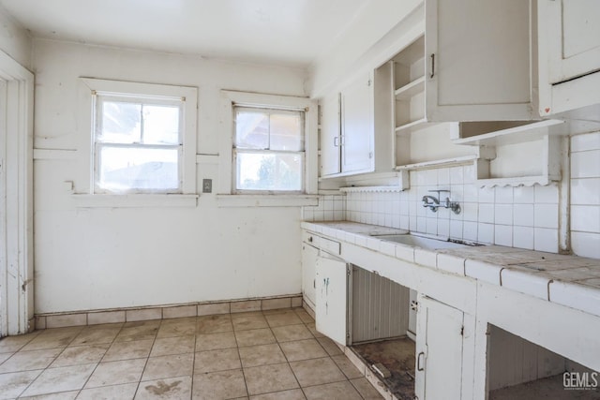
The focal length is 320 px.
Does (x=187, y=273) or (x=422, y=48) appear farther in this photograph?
(x=187, y=273)

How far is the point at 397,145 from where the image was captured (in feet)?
8.19

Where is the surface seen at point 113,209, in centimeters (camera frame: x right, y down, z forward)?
(-176, 9, 300)

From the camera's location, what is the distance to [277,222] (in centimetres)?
342

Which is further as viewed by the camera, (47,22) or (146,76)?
(146,76)

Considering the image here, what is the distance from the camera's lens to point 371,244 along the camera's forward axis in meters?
2.04

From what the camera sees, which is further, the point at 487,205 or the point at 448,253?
the point at 487,205

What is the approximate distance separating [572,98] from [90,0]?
9.50ft

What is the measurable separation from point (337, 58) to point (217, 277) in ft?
7.91

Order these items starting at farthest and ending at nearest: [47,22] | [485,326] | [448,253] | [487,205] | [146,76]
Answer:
[146,76], [47,22], [487,205], [448,253], [485,326]

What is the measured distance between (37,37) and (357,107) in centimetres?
289

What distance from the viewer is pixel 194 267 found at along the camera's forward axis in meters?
3.20

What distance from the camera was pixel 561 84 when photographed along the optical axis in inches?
43.6

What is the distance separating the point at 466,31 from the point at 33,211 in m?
3.52

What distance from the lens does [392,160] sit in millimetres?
2484

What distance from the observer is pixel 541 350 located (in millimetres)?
1471

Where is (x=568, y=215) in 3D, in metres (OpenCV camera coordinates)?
(1.23, 0.07, 1.45)

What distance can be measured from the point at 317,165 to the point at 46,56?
2711mm

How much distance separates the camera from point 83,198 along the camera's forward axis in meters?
2.90

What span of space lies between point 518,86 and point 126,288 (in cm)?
336

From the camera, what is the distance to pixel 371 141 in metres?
2.49

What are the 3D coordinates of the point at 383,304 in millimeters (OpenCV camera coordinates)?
(667, 834, 2516)

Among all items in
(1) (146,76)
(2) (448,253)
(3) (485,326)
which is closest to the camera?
(3) (485,326)
